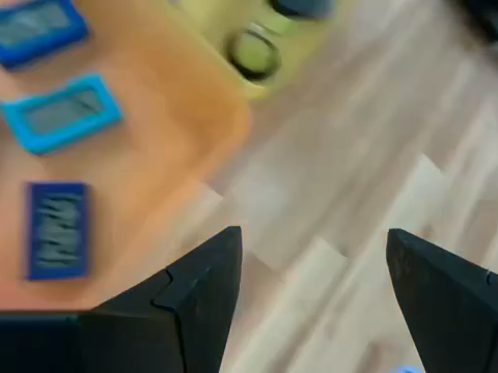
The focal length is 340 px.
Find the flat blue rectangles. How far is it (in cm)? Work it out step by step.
Pixel: (58, 108)
Opposite edges: (53, 90), (71, 142)
Size in the image = sqrt((71 - 53)^2 + (142 - 90)^2) = 55 px
Actual size ≈ 3.6 cm
Distance = focal length * actual size / size in the image = 340 * 3.6 / 55 = 22.3 cm
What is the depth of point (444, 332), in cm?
7.4
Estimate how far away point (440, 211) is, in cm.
35.2
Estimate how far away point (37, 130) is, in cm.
21.6
